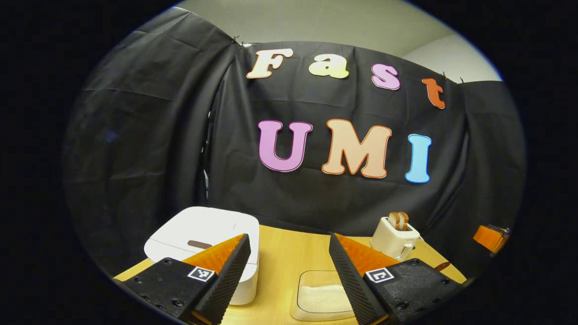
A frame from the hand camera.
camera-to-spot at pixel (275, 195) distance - 78.6 centimetres
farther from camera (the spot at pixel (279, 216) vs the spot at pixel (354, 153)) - the spot at pixel (279, 216)
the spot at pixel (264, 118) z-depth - 79.2 centimetres
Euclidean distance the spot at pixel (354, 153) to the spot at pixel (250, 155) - 51.1 centimetres
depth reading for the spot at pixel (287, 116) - 75.7 centimetres
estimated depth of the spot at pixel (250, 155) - 80.0 centimetres
